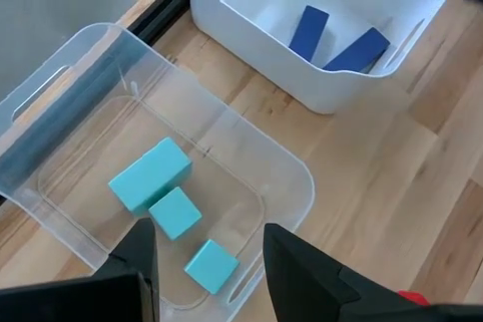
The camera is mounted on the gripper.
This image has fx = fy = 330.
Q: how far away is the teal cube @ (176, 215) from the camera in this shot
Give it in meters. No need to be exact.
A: 0.24 meters or so.
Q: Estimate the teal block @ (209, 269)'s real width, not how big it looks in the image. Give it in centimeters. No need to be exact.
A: The teal block @ (209, 269): about 3 centimeters.
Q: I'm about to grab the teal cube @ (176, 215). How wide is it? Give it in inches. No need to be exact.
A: About 1 inch across.
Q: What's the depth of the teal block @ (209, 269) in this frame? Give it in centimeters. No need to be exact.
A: The depth is 23 centimeters.
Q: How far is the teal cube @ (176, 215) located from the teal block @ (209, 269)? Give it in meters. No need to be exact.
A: 0.05 meters
